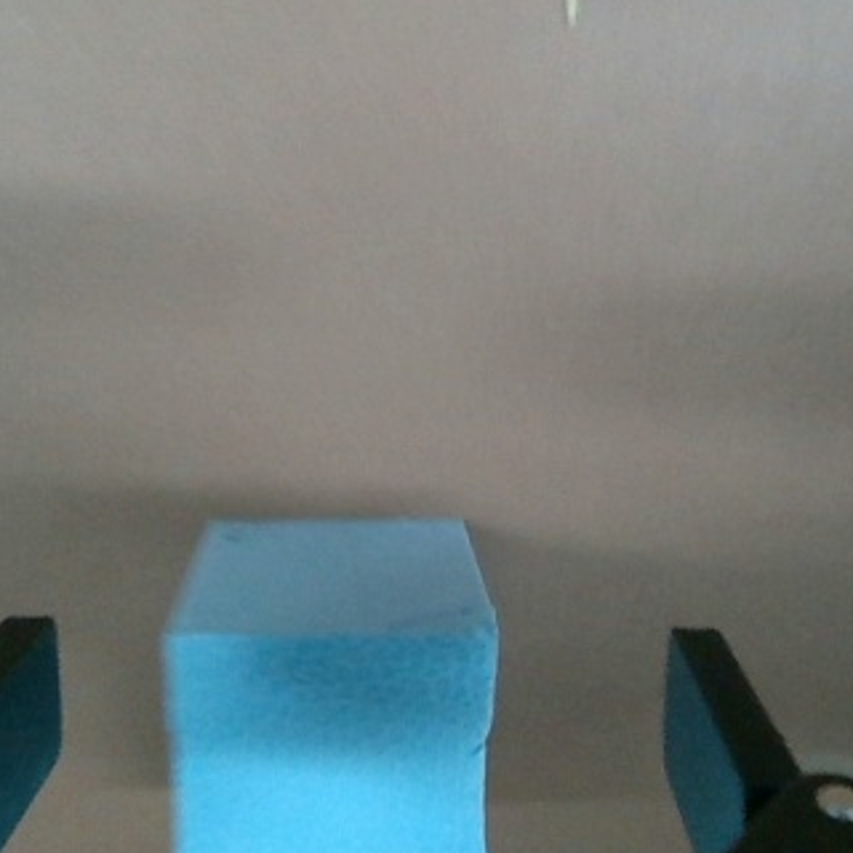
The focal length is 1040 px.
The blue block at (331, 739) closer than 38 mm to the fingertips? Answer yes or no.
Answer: Yes
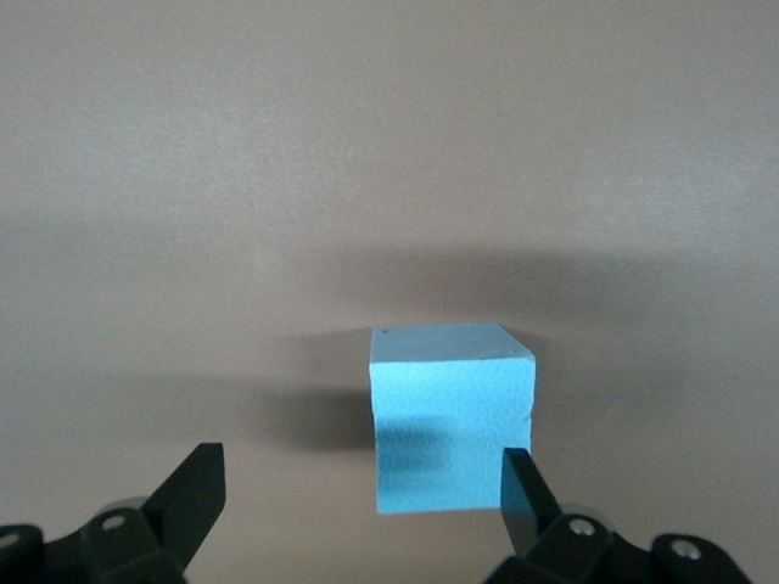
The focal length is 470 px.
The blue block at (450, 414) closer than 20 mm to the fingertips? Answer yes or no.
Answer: No
